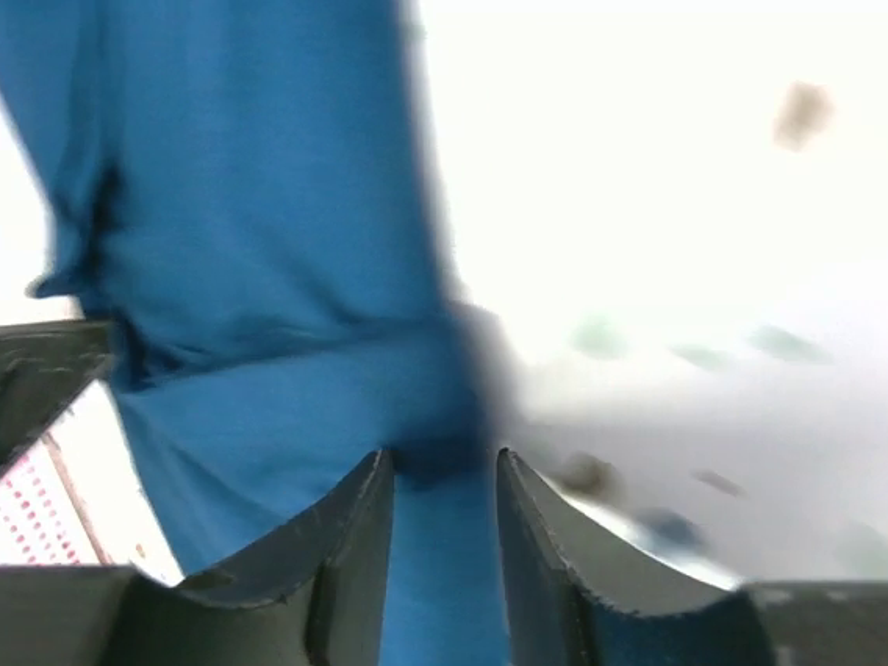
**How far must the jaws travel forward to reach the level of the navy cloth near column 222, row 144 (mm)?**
65mm

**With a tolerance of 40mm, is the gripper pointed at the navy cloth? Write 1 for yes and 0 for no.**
0

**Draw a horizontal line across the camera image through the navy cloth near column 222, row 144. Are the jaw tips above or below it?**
below

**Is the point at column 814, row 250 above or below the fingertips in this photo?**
above

